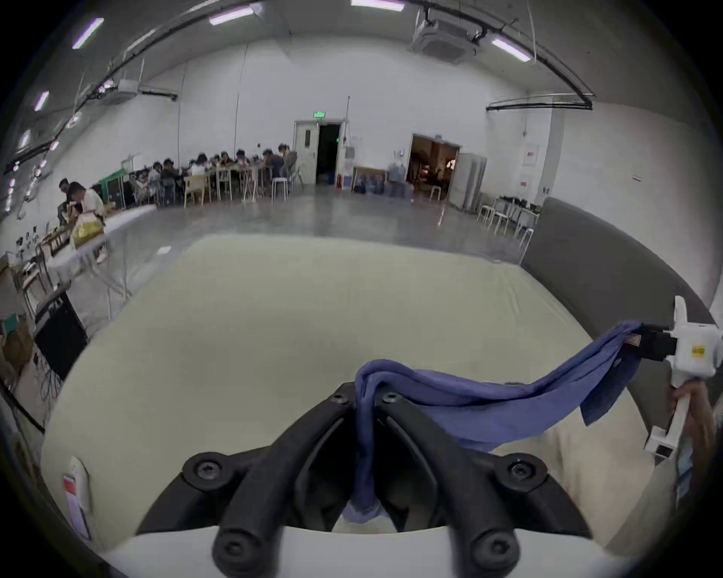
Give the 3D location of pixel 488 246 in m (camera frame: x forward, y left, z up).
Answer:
(3.276, -2.197, 0.750)

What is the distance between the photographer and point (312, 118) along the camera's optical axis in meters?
4.839

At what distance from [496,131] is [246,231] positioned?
8018 millimetres

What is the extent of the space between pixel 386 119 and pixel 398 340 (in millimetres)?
6832

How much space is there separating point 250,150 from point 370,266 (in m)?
6.892

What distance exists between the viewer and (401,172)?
18.906ft

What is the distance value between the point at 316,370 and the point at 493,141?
8416 millimetres

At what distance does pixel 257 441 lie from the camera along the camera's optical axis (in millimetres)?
282

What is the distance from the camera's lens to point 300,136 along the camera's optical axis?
5177 mm

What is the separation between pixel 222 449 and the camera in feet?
0.822

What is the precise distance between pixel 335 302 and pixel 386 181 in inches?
234.74

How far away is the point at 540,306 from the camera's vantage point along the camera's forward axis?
0.774 m

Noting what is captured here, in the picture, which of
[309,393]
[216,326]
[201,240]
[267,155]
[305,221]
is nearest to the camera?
[309,393]

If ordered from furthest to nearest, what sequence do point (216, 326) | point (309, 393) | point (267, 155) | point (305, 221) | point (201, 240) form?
point (267, 155) → point (305, 221) → point (201, 240) → point (216, 326) → point (309, 393)

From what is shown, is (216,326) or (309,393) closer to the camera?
(309,393)

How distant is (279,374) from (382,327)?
292 millimetres

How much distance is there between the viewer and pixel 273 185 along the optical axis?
3876mm

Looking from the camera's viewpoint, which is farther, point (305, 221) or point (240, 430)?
point (305, 221)

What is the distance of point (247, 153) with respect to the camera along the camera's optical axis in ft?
16.892

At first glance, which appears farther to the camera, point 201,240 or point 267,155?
point 267,155

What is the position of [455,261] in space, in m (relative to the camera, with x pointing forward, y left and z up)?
(1.045, -0.490, 0.148)

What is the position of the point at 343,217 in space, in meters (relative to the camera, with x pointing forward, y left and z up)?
(3.416, 0.302, 1.200)

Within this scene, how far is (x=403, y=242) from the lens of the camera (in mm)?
2738
